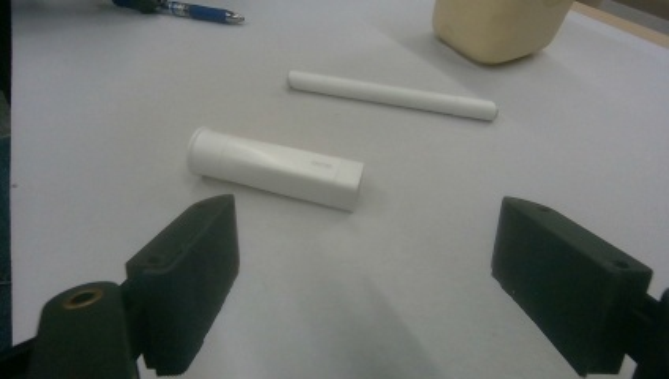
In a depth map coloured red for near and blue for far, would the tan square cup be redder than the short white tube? no
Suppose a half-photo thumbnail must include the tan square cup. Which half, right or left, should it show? right
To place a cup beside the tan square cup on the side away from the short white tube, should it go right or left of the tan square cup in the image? right
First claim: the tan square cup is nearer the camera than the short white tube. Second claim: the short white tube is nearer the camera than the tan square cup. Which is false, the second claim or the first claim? the first claim
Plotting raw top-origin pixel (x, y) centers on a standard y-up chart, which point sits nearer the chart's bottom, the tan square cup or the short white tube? the tan square cup
